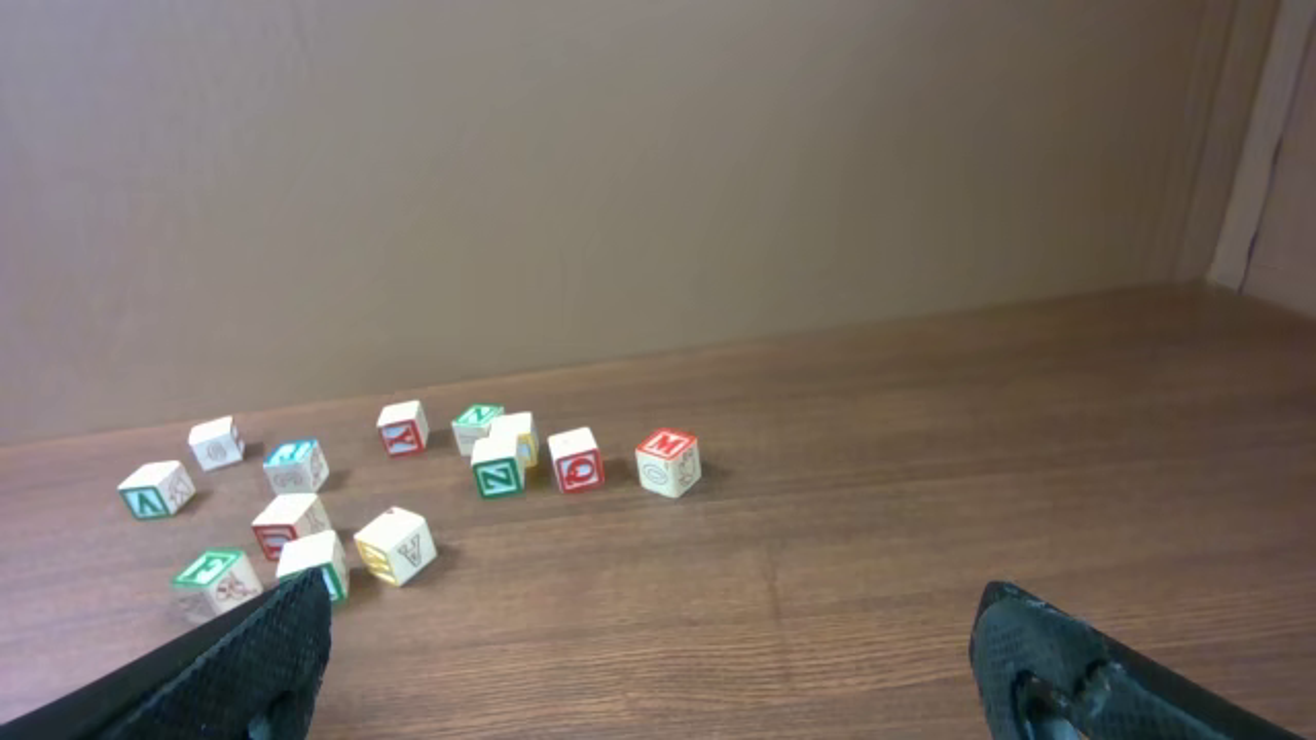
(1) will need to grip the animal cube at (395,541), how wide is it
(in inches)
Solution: 1.6 inches.
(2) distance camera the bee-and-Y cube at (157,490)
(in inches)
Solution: 19.0 inches.
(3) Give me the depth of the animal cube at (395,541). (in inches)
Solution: 15.0 inches.
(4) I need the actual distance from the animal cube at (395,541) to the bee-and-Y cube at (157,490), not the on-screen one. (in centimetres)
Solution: 23.7 centimetres.
